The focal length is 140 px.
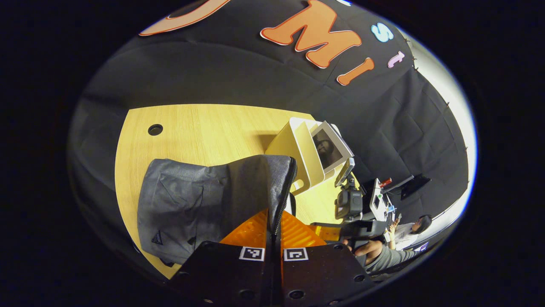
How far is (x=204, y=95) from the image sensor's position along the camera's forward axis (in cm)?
44.6

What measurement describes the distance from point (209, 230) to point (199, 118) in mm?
435

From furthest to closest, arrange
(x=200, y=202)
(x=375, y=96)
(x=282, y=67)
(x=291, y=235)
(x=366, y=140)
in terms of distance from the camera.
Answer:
(x=366, y=140) → (x=375, y=96) → (x=282, y=67) → (x=200, y=202) → (x=291, y=235)

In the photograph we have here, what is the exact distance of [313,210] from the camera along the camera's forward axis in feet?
1.64

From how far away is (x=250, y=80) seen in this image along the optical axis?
466mm

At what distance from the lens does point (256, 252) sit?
0.199 ft

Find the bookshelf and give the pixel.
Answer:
(304, 158)

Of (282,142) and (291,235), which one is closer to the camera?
(291,235)

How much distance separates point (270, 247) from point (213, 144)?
0.43m

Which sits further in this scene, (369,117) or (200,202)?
(369,117)

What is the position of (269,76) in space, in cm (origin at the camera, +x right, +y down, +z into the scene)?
(-1.0, -37.2, 46.9)

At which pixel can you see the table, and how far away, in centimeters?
(205, 123), 45.5 centimeters

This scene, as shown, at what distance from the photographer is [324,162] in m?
0.46

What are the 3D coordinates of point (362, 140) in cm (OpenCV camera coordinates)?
(83.9, -17.2, 106.1)

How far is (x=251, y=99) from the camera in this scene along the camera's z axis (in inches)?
23.39

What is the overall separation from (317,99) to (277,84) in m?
0.34

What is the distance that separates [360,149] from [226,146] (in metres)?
1.24

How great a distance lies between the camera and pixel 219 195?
312 millimetres

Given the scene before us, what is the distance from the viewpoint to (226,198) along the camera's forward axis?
305mm
